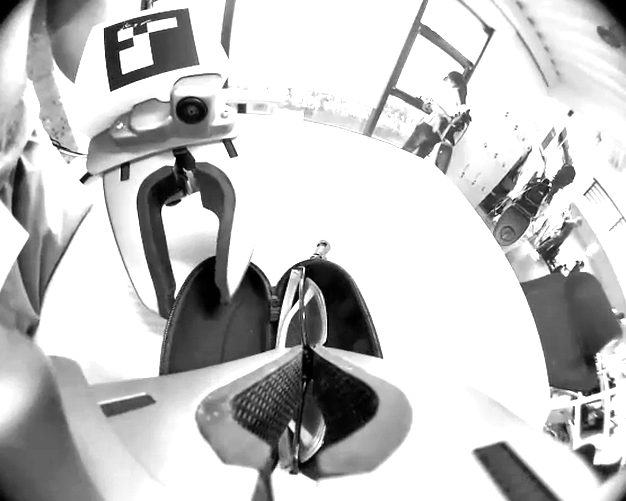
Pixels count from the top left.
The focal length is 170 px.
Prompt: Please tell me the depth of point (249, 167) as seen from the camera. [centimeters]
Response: 11.3 cm

